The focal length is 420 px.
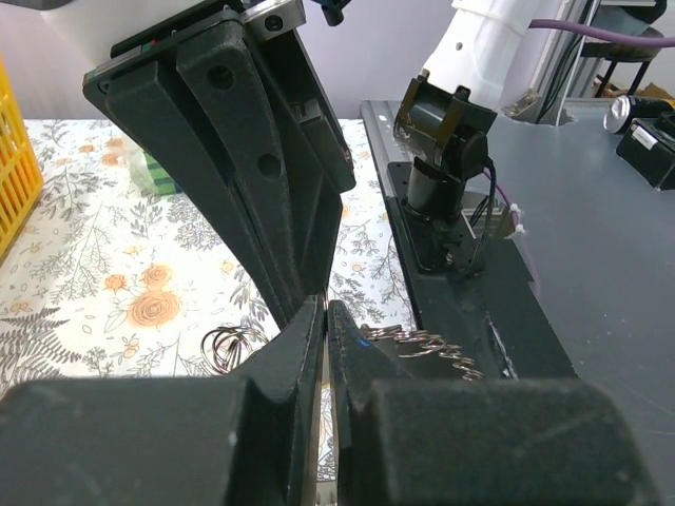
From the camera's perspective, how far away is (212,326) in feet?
1.188

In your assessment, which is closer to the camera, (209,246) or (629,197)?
(209,246)

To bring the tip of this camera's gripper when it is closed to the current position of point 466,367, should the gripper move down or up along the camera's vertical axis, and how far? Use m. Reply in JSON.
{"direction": "down", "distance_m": 0.074}

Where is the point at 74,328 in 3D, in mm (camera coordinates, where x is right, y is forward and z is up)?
(-221, 355, -62)

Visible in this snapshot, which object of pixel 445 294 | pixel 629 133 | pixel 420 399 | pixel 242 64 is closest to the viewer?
pixel 420 399

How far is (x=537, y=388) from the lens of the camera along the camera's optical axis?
33 mm

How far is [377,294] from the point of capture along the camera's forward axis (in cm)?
39.4

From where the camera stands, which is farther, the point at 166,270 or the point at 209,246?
the point at 209,246

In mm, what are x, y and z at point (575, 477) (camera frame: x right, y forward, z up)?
(18, 29, -16)

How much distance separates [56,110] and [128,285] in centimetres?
43.4

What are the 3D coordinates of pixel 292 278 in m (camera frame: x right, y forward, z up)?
(-0.014, 0.160, -0.009)

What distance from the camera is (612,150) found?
61.4 centimetres

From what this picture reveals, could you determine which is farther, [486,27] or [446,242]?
[446,242]

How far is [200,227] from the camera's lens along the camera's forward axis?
1.494ft

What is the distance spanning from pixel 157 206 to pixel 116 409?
489 millimetres

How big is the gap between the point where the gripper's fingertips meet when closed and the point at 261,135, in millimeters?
64

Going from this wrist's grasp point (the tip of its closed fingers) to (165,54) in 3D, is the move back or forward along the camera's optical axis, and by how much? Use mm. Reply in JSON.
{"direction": "back", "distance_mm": 20}

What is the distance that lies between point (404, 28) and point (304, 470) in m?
0.686

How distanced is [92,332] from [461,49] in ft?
1.316

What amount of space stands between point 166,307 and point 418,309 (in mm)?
232

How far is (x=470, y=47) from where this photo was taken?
350 millimetres

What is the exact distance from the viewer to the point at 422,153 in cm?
39.8

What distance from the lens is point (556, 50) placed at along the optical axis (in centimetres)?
62.2

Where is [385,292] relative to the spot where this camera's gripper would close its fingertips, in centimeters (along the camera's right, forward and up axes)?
(5.5, 24.7, -1.6)

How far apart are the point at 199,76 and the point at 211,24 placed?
0.054ft

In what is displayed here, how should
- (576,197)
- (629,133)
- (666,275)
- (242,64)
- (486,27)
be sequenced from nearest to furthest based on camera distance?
1. (242,64)
2. (486,27)
3. (666,275)
4. (576,197)
5. (629,133)

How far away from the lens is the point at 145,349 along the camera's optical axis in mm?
343
